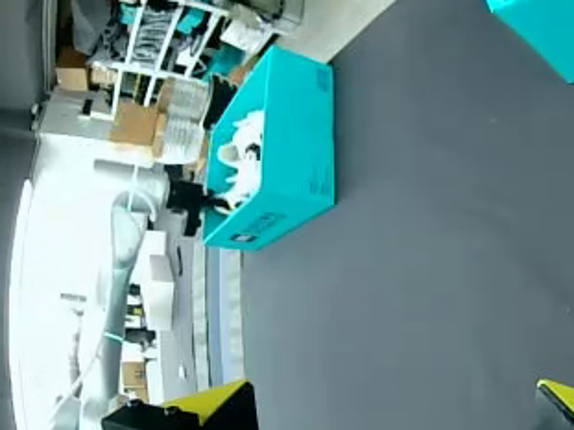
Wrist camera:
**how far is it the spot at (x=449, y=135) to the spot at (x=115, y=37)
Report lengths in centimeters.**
382.9 centimeters.

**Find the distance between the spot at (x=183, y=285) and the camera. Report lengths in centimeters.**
181.3 centimeters.

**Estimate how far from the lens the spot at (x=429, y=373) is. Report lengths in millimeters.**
413 millimeters.

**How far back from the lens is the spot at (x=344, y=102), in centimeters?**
68.0 centimeters.

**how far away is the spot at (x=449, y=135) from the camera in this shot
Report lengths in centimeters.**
43.9 centimeters.

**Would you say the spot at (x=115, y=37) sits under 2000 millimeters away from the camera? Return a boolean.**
False

